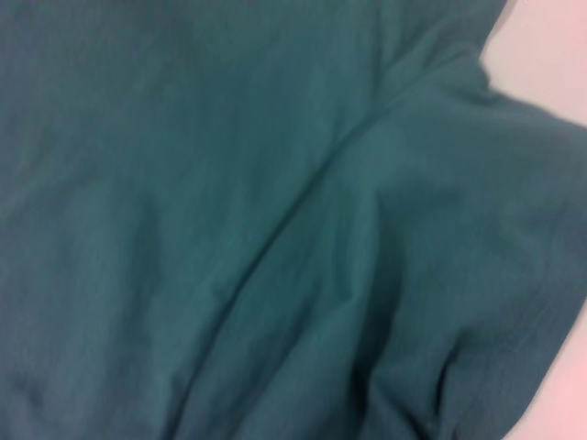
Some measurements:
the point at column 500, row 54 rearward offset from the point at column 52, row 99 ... 0.034 metres.
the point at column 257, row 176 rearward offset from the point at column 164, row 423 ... 0.033 metres.
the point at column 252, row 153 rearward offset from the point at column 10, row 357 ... 0.035 metres.
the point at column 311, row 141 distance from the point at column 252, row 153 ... 0.024 metres.
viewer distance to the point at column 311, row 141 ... 0.221 metres.
